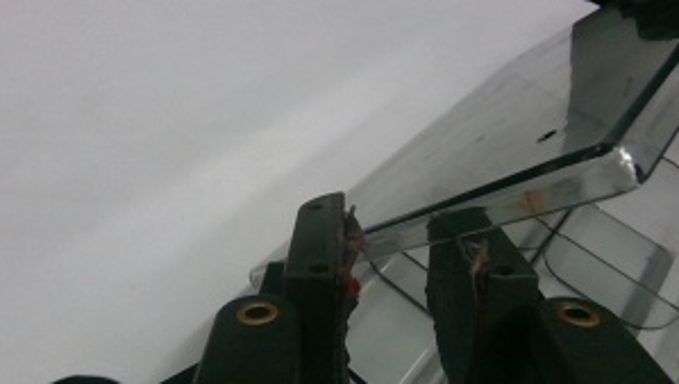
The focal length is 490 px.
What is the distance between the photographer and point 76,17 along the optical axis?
0.32 m

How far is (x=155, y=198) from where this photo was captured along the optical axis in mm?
234

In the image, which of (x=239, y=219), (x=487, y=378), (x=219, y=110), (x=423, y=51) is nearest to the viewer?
(x=487, y=378)

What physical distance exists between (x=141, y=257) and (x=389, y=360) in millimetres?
114

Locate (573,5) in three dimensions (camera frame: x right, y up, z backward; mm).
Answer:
(195, 154, -415)

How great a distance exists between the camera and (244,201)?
23.9 centimetres

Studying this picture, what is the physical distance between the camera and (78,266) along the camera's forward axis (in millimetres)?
206

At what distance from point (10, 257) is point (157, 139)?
0.293 feet

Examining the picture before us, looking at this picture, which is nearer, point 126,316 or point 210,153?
point 126,316

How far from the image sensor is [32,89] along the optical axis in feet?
0.90

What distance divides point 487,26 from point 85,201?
0.30 meters

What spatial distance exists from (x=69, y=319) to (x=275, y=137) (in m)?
0.13

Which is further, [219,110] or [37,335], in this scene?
[219,110]

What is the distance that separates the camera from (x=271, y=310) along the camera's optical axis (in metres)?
0.07

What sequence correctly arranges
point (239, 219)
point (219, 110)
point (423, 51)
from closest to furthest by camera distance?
1. point (239, 219)
2. point (219, 110)
3. point (423, 51)

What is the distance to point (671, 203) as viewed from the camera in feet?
0.77

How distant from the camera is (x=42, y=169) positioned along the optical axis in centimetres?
23.9

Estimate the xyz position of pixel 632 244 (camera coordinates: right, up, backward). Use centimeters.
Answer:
(14.9, -2.7, -24.6)

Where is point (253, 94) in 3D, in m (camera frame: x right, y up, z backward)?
(-0.051, 0.057, -0.293)

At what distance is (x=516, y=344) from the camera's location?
75 millimetres

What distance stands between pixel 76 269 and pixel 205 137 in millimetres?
94

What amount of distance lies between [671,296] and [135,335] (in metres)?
0.24

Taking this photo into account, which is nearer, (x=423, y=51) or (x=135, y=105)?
(x=135, y=105)
